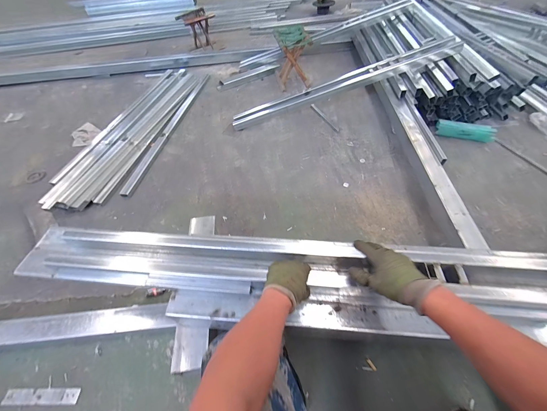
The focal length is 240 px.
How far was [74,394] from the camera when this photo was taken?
0.75 metres

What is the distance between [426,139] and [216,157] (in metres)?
1.06

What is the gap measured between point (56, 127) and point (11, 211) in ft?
2.32

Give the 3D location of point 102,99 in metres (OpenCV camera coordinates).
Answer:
(-1.279, -0.792, 1.792)

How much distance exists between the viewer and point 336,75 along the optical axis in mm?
1954

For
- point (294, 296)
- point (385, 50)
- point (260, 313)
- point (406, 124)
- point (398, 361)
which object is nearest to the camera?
point (260, 313)

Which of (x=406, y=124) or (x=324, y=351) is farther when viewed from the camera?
(x=406, y=124)

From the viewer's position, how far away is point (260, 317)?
39.4 cm

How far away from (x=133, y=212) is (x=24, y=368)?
2.084ft

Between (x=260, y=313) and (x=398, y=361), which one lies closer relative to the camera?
(x=260, y=313)

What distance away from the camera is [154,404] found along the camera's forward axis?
0.72m

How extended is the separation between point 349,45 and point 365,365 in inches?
83.43

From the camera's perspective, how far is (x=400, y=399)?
0.70 m

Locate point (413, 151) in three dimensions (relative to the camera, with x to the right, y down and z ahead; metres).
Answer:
(0.649, -0.250, 1.116)

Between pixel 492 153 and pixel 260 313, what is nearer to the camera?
pixel 260 313

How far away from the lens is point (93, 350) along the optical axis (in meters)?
0.82

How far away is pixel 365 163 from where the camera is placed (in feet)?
4.18

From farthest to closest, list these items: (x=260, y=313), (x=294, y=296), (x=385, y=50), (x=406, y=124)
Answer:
(x=385, y=50) > (x=406, y=124) > (x=294, y=296) > (x=260, y=313)

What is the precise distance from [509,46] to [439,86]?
761mm

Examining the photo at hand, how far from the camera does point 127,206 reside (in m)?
1.17

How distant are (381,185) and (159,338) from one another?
1.14 m

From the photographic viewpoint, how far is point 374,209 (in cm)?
111.0

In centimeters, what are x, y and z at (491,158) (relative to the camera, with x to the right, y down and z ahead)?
(111.9, -24.1, 123.4)
